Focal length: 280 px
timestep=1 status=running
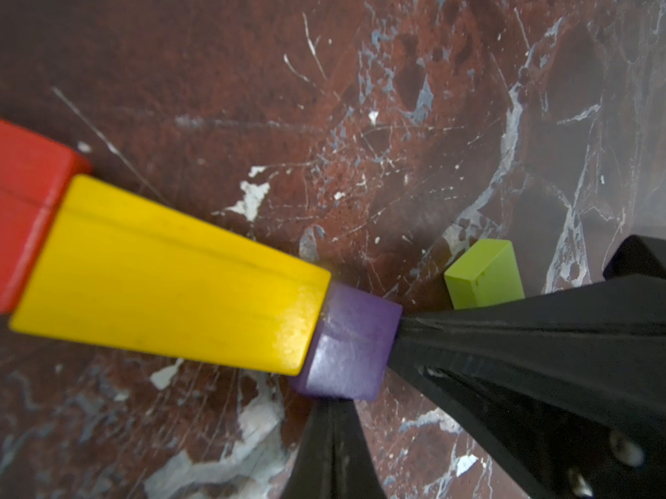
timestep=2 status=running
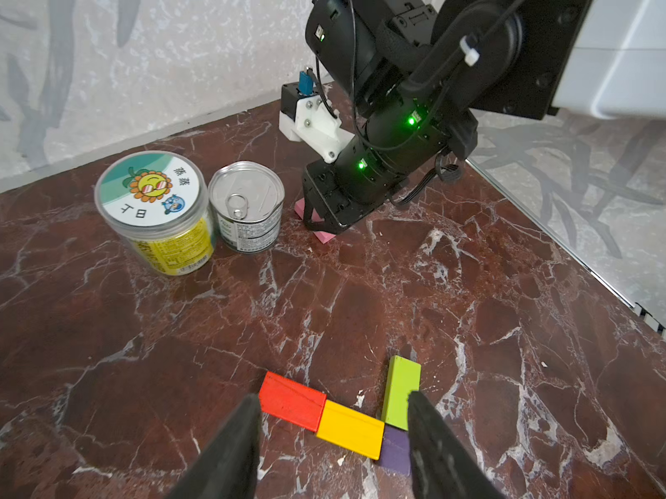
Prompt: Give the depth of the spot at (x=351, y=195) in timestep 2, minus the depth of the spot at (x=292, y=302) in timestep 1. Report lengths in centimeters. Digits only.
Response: 19.2

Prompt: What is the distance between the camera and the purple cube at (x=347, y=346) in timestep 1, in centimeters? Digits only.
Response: 8.3

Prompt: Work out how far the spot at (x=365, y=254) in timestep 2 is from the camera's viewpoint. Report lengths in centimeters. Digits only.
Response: 36.4

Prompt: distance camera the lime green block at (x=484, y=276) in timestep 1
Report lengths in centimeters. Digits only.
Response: 11.4

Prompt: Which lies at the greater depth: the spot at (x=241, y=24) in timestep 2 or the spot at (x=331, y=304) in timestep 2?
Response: spot at (x=241, y=24) in timestep 2

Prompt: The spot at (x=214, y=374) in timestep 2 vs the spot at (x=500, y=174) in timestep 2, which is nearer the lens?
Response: spot at (x=214, y=374) in timestep 2

